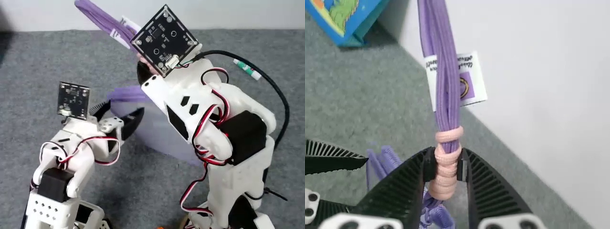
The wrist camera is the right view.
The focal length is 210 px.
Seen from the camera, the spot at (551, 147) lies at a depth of 49.0 cm.
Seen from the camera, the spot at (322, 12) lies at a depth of 54.6 cm.
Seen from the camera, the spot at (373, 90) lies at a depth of 50.1 cm.
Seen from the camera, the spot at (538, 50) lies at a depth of 41.9 cm.
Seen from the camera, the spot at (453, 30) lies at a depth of 51.1 cm.
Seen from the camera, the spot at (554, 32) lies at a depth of 39.2 cm.
